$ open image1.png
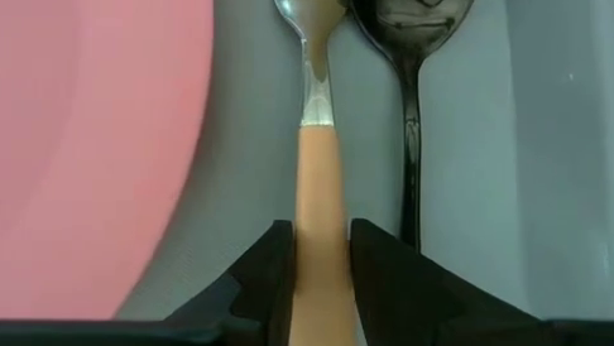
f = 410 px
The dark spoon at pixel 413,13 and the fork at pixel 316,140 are 1.8 inches apart.
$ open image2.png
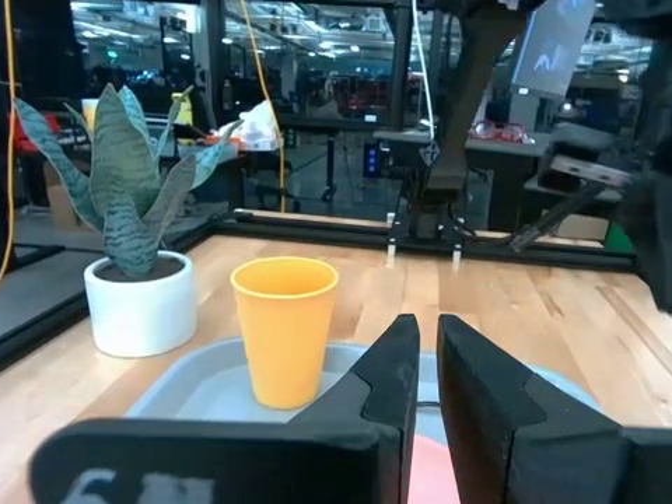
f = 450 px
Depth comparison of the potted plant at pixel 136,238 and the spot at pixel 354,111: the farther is the spot at pixel 354,111.
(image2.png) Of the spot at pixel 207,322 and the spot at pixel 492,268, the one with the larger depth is the spot at pixel 492,268.
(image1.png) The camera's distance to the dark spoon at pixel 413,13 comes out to 4.6 inches.
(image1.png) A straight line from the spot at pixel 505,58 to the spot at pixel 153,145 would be 4.1 inches long.
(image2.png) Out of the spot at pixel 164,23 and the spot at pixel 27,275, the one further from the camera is the spot at pixel 164,23.
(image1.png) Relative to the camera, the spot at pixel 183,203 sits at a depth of 4.6 inches.
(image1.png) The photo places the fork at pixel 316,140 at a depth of 4.2 inches.
